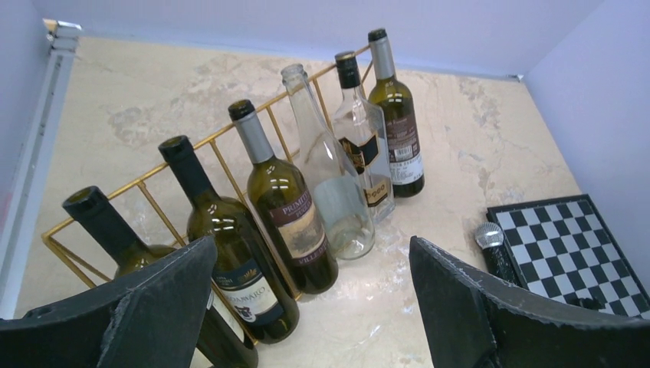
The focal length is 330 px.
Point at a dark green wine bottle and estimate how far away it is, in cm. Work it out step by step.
Pixel: (278, 192)
Edge pixels: (256, 208), (305, 184)
Size in the image = √((305 − 256)² + (208 − 184)²) = 55 px
Actual size ≈ 6.8 cm
Depth = focal length × actual size ÷ size in the image = 330 × 6.8 ÷ 55 = 40.8 cm
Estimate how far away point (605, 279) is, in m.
0.681
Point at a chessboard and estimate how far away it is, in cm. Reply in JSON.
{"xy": [572, 267], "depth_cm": 66.9}
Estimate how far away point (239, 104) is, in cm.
35.9
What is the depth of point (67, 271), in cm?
44.5
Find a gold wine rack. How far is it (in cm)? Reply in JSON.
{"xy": [68, 257], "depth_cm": 30.1}
